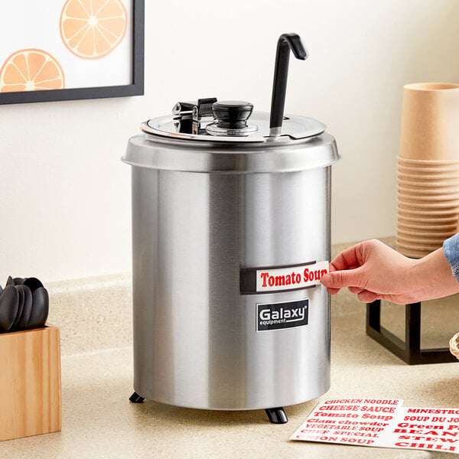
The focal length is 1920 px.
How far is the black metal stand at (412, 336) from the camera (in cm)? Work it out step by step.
Edges: (366, 305), (456, 360)
Actual span parallel to the image plane ≈ 14.6 cm
Span in pixels = √((456 - 366)² + (360 - 305)²) = 105 px
Distance from the camera = focal length × actual span / span in pixels = 1920 × 14.6 / 105 = 267.0 cm
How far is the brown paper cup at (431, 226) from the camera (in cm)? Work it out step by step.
Edges: (396, 223), (457, 226)
Actual span parallel to the image plane ≈ 8.5 cm
Span in pixels = √((457 - 396)² + (226 - 223)²) = 61 px
Distance from the camera = focal length × actual span / span in pixels = 1920 × 8.5 / 61 = 267.5 cm
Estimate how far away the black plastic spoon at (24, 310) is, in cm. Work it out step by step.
Edges: (25, 285), (23, 330)
Actual span parallel to the image plane ≈ 5.5 cm
Span in pixels = √((25 - 23)² + (330 - 285)²) = 45 px
Distance from the camera = focal length × actual span / span in pixels = 1920 × 5.5 / 45 = 234.7 cm
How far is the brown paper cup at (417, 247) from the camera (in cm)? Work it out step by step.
Edges: (395, 245), (441, 246)
Actual span parallel to the image plane ≈ 6.4 cm
Span in pixels = √((441 - 395)² + (246 - 245)²) = 46 px
Distance from the camera = focal length × actual span / span in pixels = 1920 × 6.4 / 46 = 267.1 cm
